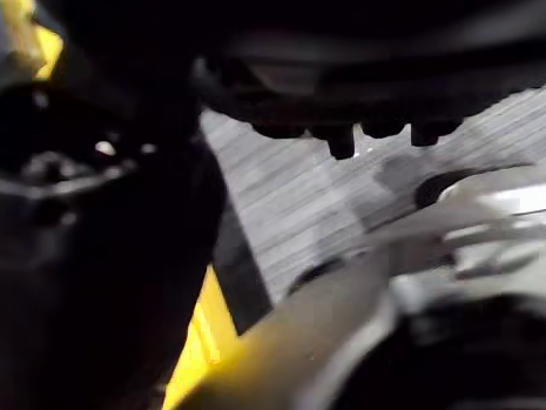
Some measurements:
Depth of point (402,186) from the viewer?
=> It's 0.619 m away.
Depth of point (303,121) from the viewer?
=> It's 0.073 m away.
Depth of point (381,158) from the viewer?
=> It's 0.636 m away.
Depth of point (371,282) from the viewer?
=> It's 0.093 m away.
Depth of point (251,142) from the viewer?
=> It's 0.768 m away.
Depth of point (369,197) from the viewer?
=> It's 0.650 m away.
